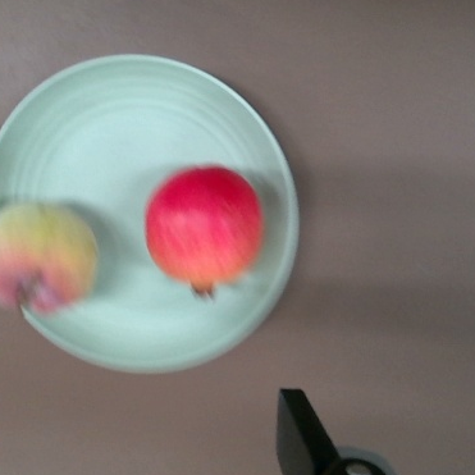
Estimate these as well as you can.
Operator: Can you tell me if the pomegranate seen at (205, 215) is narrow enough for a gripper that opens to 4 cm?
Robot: no
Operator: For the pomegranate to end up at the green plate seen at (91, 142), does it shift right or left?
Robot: left
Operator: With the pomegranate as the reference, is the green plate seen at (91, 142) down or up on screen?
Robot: up
